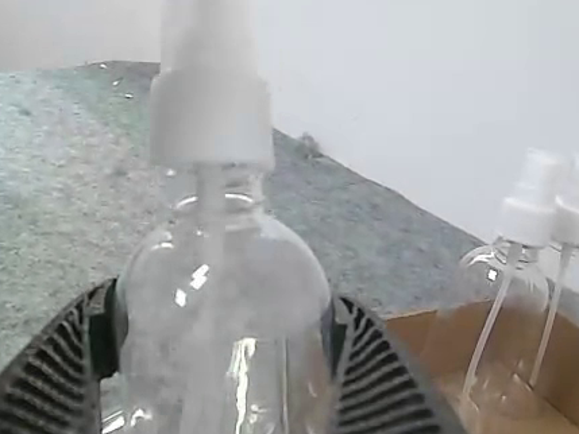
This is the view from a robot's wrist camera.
Question: What's the distance to the point at column 435, row 34 from the camera position? [centimeters]
Answer: 57.6

Question: Which has more distance from the camera: the point at column 141, row 46 or the point at column 72, row 225?
Answer: point at column 141, row 46

Question: Tell me if the point at column 15, row 386 is nearer to the camera than 22 cm. Yes or no?
Answer: yes

Question: The point at column 549, row 97 is how far from the camera? [centimeters]
Answer: 51.3

Question: Please determine how far apart the point at column 435, row 34 and the point at column 549, row 97 are. [centimeters]
Answer: 12.3

Question: Depth reading at the point at column 190, row 276? [centimeters]
Answer: 10.9

Question: Need depth of the point at column 282, row 386 from the camera. [centimeters]
Answer: 11.4

